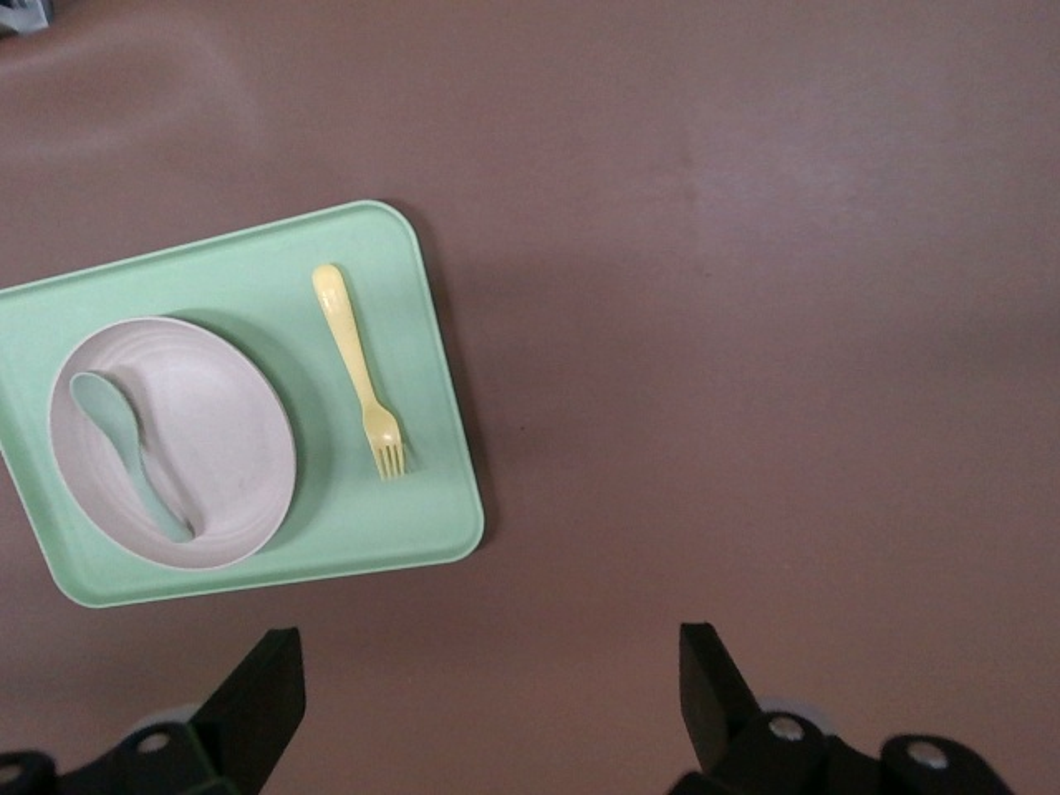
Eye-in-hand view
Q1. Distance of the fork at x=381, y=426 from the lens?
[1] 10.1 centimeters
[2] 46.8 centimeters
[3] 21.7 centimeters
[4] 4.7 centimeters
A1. [2]

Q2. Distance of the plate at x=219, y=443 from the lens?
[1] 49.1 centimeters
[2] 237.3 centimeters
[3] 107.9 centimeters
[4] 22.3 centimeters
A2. [1]

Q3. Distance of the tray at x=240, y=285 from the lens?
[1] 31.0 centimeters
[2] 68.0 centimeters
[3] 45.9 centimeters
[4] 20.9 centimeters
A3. [3]

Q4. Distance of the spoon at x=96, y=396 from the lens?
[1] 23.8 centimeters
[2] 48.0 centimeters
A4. [2]

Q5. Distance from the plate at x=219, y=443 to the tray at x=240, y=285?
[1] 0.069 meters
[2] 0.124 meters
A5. [2]

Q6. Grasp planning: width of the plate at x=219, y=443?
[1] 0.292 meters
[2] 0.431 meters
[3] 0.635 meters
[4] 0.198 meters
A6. [4]

